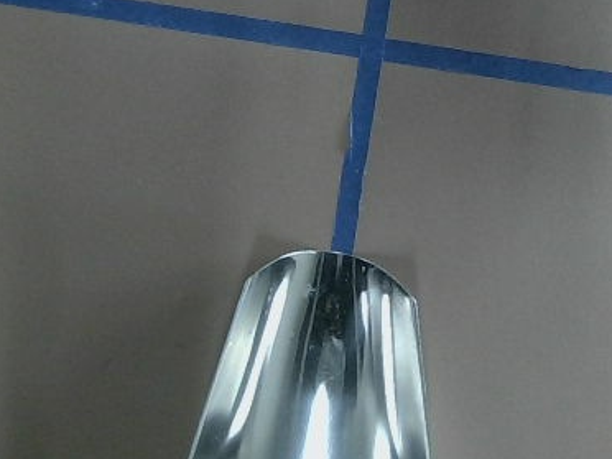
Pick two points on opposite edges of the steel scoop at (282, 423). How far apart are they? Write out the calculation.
Physical span ≈ 9.2 cm
Edges: (199, 423), (426, 423)
Apparent span = 426 − 199 = 227 px
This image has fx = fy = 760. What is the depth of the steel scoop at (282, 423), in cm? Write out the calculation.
Distance = focal length × physical span / apparent span = 760 × 9.2 / 227 = 30.8 cm
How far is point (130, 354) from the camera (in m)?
0.325
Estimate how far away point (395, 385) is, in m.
0.312
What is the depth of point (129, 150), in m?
0.323
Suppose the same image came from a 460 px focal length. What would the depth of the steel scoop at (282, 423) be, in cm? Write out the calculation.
Distance = focal length × physical span / apparent span = 460 × 9.2 / 227 = 18.6 cm
